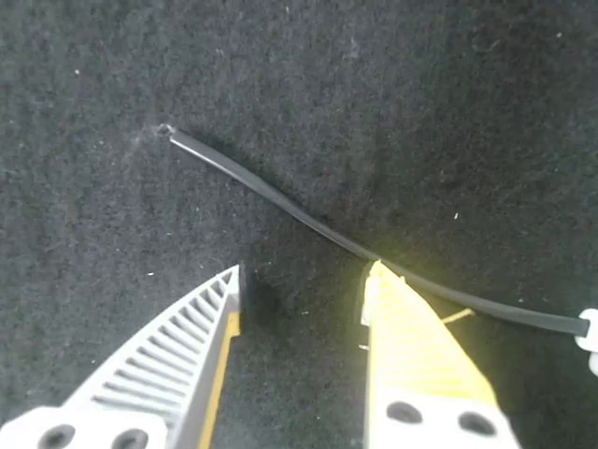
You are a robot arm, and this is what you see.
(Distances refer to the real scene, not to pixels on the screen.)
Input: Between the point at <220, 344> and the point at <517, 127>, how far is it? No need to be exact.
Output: About 10 centimetres.
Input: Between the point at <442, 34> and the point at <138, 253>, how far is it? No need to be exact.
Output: About 11 centimetres.
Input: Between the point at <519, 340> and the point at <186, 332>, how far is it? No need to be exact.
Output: About 10 centimetres.
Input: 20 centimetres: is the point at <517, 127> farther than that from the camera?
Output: No
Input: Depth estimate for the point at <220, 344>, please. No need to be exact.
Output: The point at <220, 344> sits about 10 centimetres away.
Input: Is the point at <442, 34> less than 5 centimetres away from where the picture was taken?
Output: No
